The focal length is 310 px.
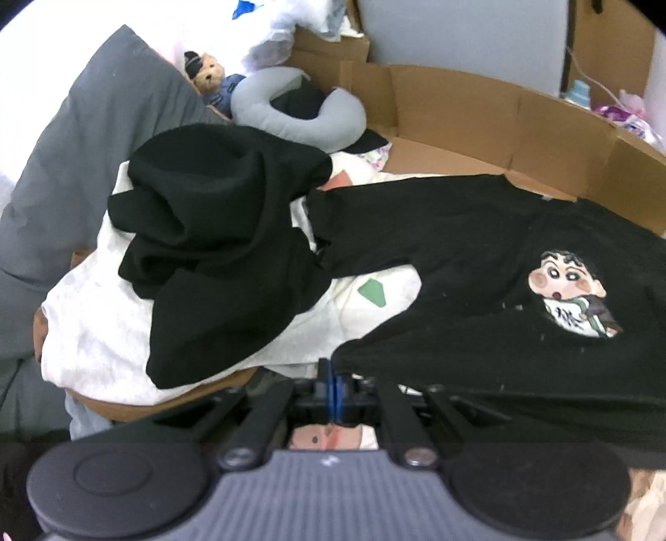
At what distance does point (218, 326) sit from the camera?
30.5 cm

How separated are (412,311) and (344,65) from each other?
57.4 centimetres

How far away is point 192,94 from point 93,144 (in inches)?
9.09

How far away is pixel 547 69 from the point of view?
1.275ft

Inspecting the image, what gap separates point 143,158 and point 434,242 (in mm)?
493

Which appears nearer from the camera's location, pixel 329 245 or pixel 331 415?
pixel 331 415

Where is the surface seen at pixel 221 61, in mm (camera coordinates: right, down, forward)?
(-263, -533, 549)

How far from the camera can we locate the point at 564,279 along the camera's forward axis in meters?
0.421

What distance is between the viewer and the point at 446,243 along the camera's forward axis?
19.65 inches

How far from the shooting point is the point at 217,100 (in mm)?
557

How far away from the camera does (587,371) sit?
0.334m

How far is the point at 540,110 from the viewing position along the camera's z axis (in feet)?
1.427

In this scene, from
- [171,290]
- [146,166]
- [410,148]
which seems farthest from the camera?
[410,148]

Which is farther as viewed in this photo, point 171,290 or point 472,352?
point 472,352

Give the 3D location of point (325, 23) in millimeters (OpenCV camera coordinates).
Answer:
(-15, -550, 469)

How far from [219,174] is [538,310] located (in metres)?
0.505

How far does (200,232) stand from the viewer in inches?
12.46

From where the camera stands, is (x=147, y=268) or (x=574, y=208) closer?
(x=147, y=268)

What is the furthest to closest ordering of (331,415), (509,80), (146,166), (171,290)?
(509,80)
(146,166)
(171,290)
(331,415)

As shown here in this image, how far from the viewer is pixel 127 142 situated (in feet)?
1.307

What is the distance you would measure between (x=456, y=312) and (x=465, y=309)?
0.050ft

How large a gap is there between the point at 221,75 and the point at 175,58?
125mm

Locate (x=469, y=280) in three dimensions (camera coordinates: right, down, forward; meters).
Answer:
(0.218, -0.010, 0.460)
